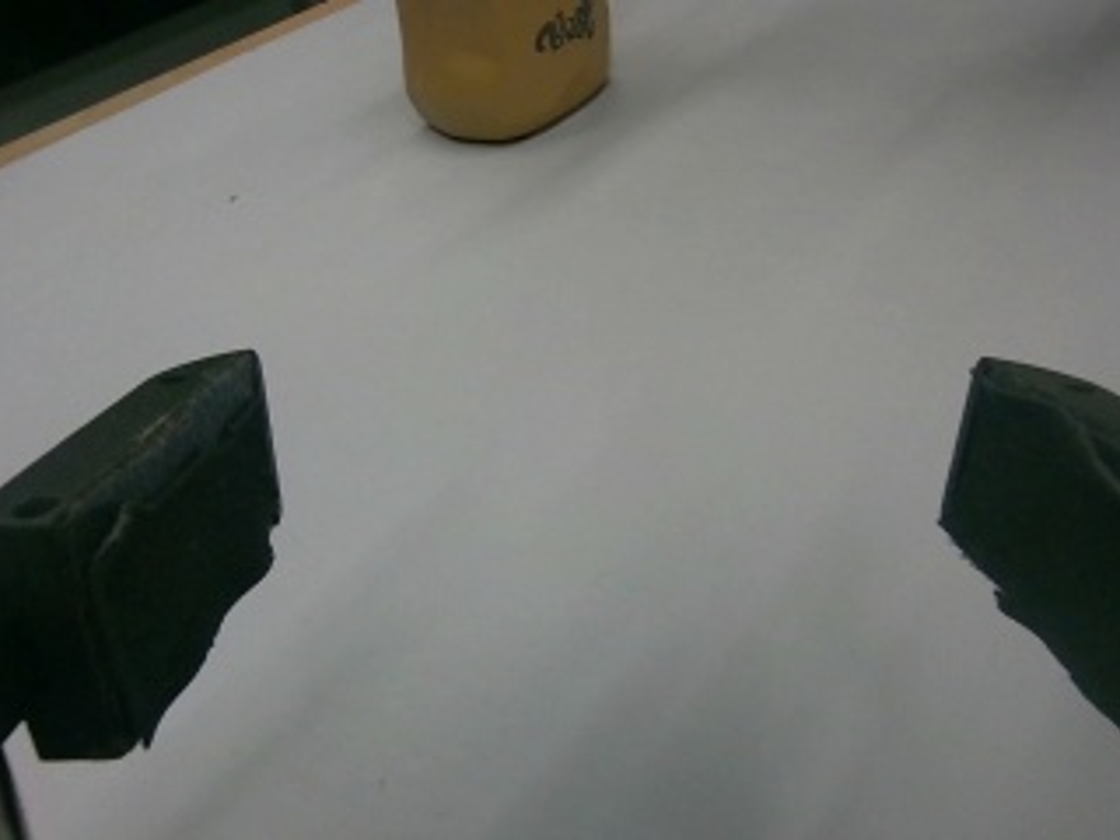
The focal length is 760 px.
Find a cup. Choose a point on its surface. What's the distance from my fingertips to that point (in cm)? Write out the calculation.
Where the fingertips would meet: pixel (624, 433), depth ≈ 11.2 cm
Cup: pixel (502, 61), depth ≈ 26.6 cm
Ahead = object depth − fingertip depth = 26.6 − 11.2 = 15.4 cm
Right of the fingertips ≈ -2.9 cm
Down from the fingertips ≈ -12.8 cm
Distance = √(ahead² + right² + down²) = √(15.4² + (-2.9)² + (-12.8)²) = 20.2 cm
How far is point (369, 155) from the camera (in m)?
0.304
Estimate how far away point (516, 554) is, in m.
0.158
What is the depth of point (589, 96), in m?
0.301
